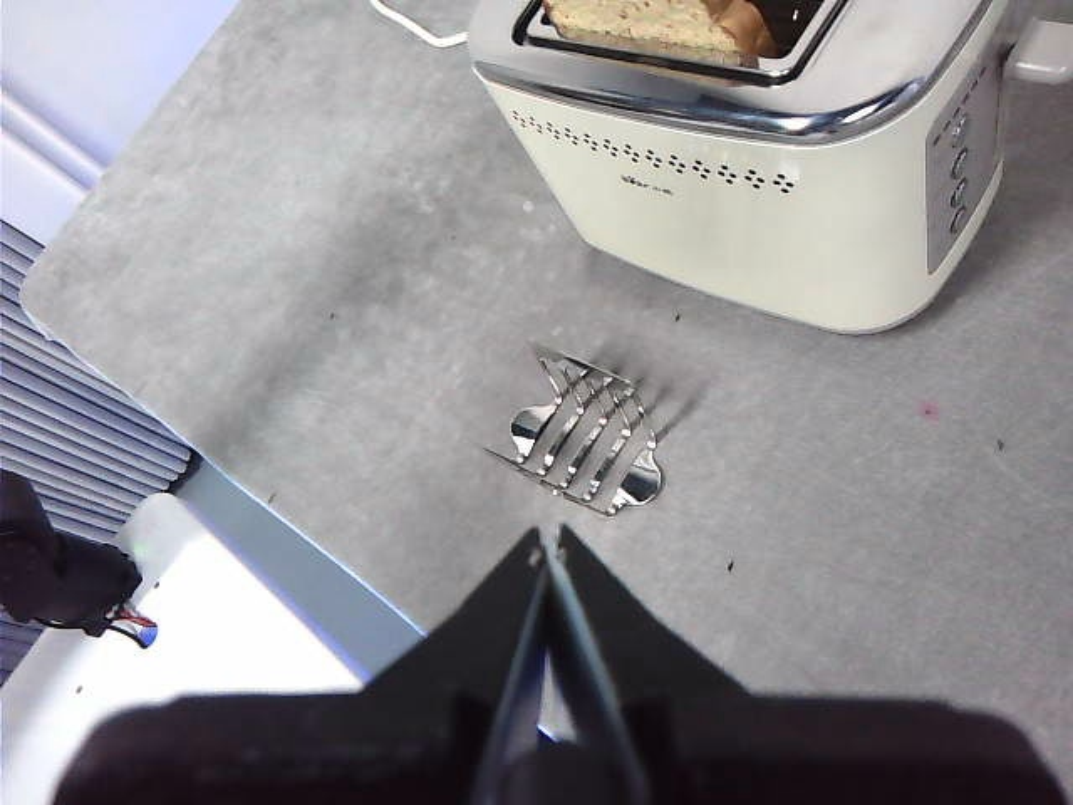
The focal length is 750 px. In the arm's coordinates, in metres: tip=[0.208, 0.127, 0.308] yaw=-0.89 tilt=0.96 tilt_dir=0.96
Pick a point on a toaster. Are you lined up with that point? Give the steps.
Toaster: pixel (790, 170)
Spot straight below the gripper: (770, 762)
Gap right in the image ≈ 0.055 m
Gap up in the image ≈ 0.203 m
Image right, in the arm's axes = (cos(yaw), sin(yaw)) = (cos(-0.89), sin(-0.89)) = (0.629, -0.777)
Image up, in the arm's axes = (-sin(yaw), cos(yaw)) = (0.777, 0.629)
Move = gap right × image right + gap up × image up = 0.055 × (0.629, -0.777) + 0.203 × (0.777, 0.629) = (0.192, 0.085) m
Goal = tip + move = (0.208, 0.127) + (0.192, 0.085) = (0.400, 0.212) m
Length of the move = √(0.192² + 0.085²) = 0.210 m
Lined up (within 0.02 m)? 0.210 ≥ 0.02, so no
